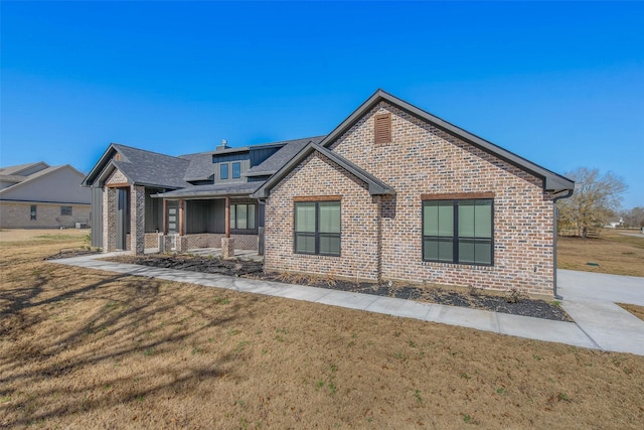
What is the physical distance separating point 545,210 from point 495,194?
1.30 metres

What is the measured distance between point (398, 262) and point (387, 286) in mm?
936

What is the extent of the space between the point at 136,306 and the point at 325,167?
705 centimetres

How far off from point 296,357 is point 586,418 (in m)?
3.90

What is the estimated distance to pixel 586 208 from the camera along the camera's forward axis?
3503 cm

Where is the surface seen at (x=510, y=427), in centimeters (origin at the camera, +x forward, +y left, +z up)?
(335, -220, -247)

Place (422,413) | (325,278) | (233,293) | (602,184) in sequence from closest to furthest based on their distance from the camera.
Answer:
(422,413), (233,293), (325,278), (602,184)

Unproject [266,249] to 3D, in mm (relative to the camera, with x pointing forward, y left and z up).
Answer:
(11562, 2247, -1377)

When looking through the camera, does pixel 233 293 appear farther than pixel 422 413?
Yes

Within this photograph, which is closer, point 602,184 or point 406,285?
point 406,285

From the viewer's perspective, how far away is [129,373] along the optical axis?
445 cm

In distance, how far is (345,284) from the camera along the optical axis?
968 centimetres

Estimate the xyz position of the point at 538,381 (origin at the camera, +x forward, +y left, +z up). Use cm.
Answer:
(425, -320, -245)

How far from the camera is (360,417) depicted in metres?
3.52

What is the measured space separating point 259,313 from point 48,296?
6.44 meters

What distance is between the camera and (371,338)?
5594 mm

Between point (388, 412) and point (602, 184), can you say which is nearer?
point (388, 412)

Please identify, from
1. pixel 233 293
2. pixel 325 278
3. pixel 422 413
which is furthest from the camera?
pixel 325 278

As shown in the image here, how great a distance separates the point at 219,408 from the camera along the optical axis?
143 inches

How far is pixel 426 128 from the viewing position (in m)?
9.65

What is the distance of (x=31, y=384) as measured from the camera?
164 inches

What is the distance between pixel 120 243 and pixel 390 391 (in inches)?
763

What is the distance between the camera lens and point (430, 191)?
9.41 meters
